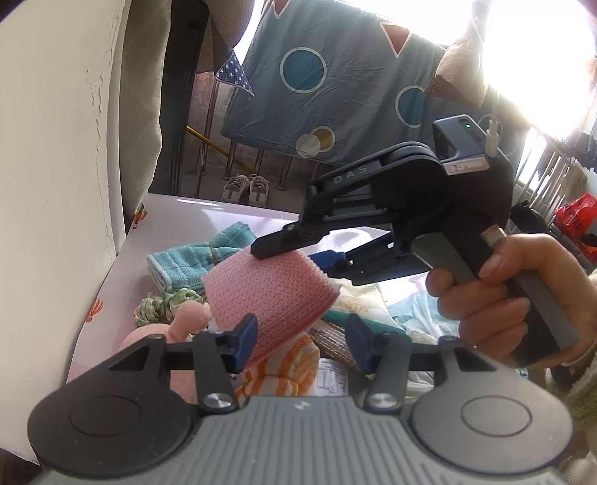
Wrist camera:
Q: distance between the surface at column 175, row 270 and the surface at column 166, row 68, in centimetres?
44.9 cm.
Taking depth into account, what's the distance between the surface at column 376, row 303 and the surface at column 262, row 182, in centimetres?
113.4 cm.
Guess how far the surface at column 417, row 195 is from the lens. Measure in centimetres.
15.5 cm.
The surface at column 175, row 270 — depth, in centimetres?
27.8 cm.
